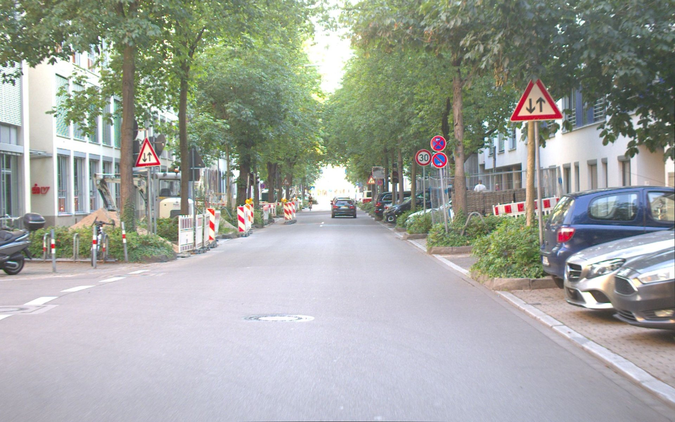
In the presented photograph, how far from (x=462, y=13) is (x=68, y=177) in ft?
103

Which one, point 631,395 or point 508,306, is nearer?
point 631,395

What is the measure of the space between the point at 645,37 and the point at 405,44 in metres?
4.63

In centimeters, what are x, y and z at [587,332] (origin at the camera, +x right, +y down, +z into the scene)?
(278, 137, 1326)

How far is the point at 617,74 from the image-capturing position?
1793 cm

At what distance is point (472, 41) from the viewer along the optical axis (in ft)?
62.7

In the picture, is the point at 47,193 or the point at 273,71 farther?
the point at 273,71

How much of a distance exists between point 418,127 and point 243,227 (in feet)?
28.6

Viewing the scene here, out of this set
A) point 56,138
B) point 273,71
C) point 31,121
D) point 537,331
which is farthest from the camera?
point 273,71

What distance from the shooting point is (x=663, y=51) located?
2055cm

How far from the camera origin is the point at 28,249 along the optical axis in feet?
82.3

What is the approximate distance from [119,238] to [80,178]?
2201 cm

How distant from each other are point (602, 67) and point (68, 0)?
12196 mm

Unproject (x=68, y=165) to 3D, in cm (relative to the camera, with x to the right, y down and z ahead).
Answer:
(-1059, -163, 4785)

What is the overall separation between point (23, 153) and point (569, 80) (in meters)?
26.9

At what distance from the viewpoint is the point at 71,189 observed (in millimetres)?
48983

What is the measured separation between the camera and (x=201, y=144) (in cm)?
4713

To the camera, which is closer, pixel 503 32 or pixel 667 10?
pixel 503 32

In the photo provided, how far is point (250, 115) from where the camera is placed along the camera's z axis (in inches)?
2113

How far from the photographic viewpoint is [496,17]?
19.2 m

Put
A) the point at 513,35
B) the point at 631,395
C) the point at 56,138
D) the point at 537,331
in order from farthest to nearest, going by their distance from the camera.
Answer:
1. the point at 56,138
2. the point at 513,35
3. the point at 537,331
4. the point at 631,395

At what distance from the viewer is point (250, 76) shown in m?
55.3

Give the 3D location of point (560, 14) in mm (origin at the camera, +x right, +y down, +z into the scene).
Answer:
(3394, -2874, 18145)
